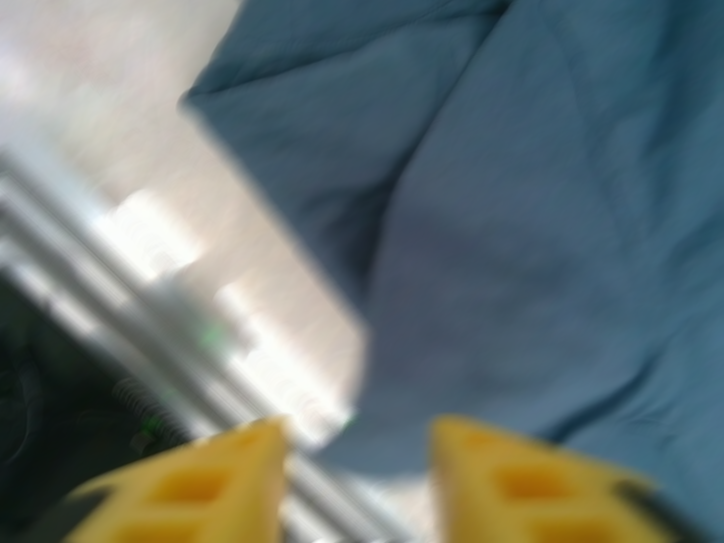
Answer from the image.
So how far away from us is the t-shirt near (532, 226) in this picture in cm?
approximately 20.5 centimetres
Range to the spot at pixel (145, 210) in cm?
approximately 18.3 centimetres
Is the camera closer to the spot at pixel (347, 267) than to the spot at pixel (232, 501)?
no
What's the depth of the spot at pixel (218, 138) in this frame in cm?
approximately 16.9 centimetres
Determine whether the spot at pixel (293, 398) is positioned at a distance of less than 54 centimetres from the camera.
yes
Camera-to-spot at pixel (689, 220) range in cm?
approximately 21.1 centimetres
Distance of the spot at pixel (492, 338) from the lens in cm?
approximately 21.9 centimetres
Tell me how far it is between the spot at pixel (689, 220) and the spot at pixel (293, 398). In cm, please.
approximately 21.0 centimetres
